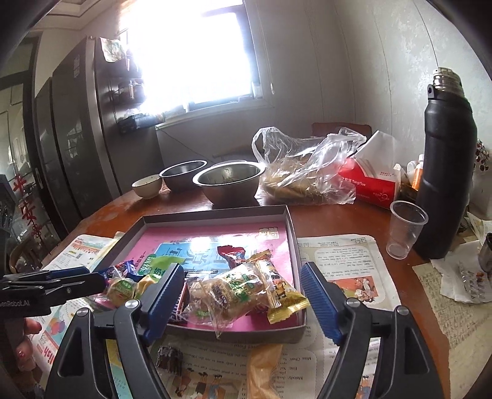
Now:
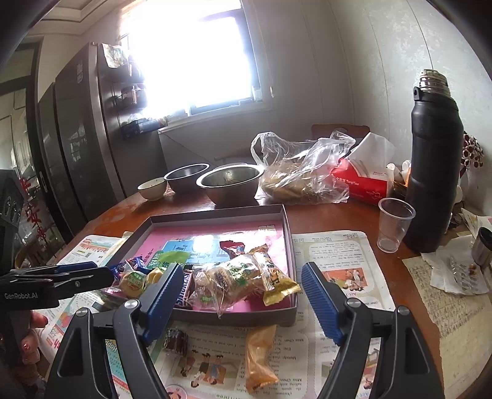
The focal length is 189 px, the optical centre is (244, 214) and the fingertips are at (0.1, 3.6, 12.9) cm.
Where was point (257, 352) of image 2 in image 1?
[260, 375]
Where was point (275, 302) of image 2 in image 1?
[281, 319]
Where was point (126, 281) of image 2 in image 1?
[114, 290]
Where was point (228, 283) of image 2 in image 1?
[227, 298]
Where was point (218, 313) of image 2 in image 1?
[216, 332]
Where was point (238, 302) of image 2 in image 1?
[239, 318]
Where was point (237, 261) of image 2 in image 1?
[238, 272]
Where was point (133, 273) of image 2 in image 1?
[122, 282]
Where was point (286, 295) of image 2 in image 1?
[294, 312]
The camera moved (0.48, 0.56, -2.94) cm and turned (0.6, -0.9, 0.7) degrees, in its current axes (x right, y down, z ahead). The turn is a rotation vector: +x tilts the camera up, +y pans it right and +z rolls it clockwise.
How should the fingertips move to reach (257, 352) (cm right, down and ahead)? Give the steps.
Match in image 1: (260, 375)
Lens distortion: too large to triangulate
Estimated depth ≈ 14.2 cm
Right of the camera ≈ 1.2 cm
Down from the camera ≈ 12.9 cm
From the fingertips = (right, down, depth) − fingertips = (1.2, 12.9, 14.2) − (0.1, 3.6, 12.9) = (1.1, 9.3, 1.3) cm
Between the fingers? no
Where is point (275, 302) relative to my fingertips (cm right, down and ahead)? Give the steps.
Match in image 1: (281, 319)
Lens distortion: too large to triangulate
Estimated depth ≈ 17.4 cm
Right of the camera ≈ 3.2 cm
Down from the camera ≈ 8.9 cm
From the fingertips = (right, down, depth) − fingertips = (3.2, 8.9, 17.4) − (0.1, 3.6, 12.9) = (3.1, 5.3, 4.5) cm
Between the fingers? no
